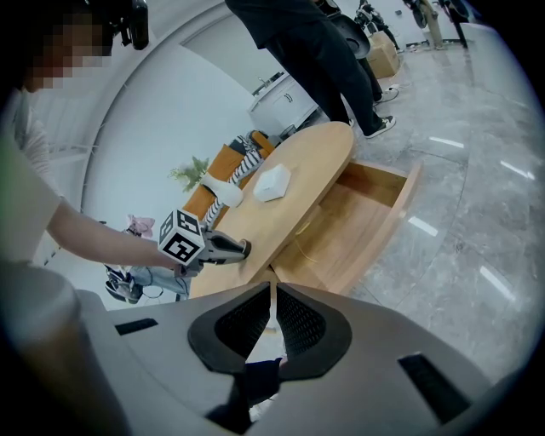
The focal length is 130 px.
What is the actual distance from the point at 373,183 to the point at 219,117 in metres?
2.086

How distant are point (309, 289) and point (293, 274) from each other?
25.9 centimetres

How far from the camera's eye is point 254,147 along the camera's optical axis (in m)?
1.410

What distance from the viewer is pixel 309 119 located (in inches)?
66.27

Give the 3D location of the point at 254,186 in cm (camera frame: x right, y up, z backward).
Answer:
(-9.0, 15.0, -56.6)

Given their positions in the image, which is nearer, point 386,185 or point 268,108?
point 386,185

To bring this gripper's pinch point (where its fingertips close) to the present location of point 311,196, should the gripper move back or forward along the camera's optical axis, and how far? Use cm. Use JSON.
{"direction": "forward", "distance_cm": 16.8}

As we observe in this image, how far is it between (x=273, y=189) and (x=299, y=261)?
206 mm

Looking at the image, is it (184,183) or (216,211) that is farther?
(216,211)

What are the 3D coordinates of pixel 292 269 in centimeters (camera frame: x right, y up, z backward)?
(5.1, -13.6, -34.0)

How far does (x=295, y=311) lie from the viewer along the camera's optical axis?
7.4cm

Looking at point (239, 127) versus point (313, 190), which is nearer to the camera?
point (313, 190)

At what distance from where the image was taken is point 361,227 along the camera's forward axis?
10.52 inches

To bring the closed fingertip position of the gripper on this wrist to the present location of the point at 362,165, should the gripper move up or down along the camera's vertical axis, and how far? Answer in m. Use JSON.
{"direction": "up", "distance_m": 0.183}

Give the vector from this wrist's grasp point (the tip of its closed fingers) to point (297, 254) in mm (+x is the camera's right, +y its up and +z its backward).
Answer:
(73, -42, -245)

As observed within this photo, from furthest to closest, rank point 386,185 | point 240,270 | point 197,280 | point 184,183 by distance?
1. point 197,280
2. point 184,183
3. point 240,270
4. point 386,185

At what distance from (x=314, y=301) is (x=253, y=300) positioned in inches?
1.57

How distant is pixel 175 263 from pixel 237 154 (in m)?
1.751

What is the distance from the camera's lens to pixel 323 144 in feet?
1.109

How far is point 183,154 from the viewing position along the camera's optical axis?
1.502 m

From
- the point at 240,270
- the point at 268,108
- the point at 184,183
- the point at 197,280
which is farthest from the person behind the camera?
the point at 268,108

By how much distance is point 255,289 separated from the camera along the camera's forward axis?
9.2cm

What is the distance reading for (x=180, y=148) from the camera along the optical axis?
144.9cm

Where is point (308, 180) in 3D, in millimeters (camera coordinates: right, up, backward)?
(86, 100, -308)

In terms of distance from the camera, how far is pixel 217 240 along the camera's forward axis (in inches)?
12.00

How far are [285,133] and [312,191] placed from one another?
5.349ft

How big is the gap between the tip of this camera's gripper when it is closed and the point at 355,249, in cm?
24.2
